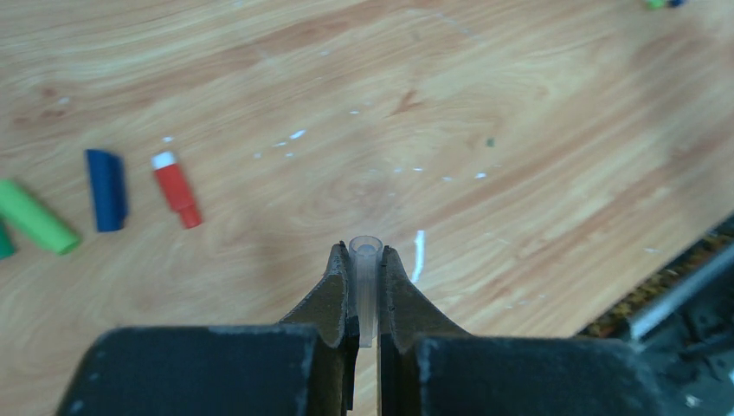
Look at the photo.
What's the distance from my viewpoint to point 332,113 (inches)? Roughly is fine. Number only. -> 9
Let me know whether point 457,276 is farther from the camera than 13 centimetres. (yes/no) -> yes
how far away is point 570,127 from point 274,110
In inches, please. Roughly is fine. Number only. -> 9
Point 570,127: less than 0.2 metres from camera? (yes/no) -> no
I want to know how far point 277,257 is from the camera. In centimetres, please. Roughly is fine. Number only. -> 22
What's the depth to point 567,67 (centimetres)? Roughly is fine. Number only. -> 29
